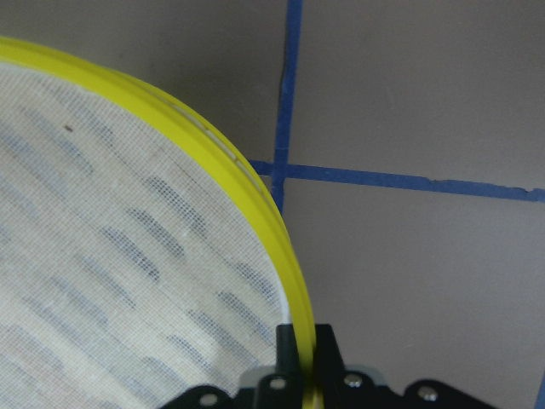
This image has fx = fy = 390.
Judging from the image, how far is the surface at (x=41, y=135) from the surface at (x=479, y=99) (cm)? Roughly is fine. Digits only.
27
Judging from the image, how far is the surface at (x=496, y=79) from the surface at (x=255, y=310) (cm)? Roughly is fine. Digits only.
23
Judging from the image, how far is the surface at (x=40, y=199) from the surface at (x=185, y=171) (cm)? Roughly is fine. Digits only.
6
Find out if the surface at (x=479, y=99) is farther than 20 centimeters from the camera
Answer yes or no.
Yes
